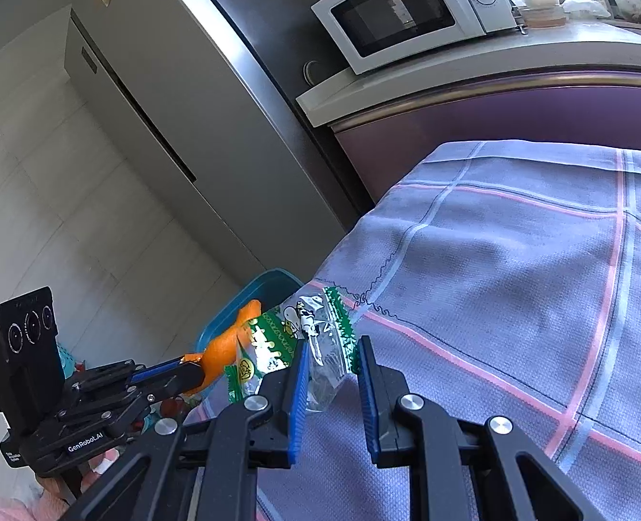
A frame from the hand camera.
Relative to the camera, the point at (179, 204) sits at a depth of 116.1 cm.
Comparing how far the point at (281, 375) and the point at (91, 238) are from the camera, the nearer is the point at (281, 375).
As far as I can tell, the point at (300, 117) is 62.7 cm from the camera.
The point at (357, 363) sits 11.9 cm from the camera.
Weighing the point at (136, 253) against the point at (486, 235) for camera distance, the nearer is the point at (486, 235).
The real-world distance between the point at (281, 375) and the point at (486, 235) is approximately 17.9 cm.
The straight-line distance between the point at (179, 204) and the point at (300, 117) is 78.0 cm.
The segment joining the point at (91, 238) and the point at (136, 253) has a length of 24.4 cm.
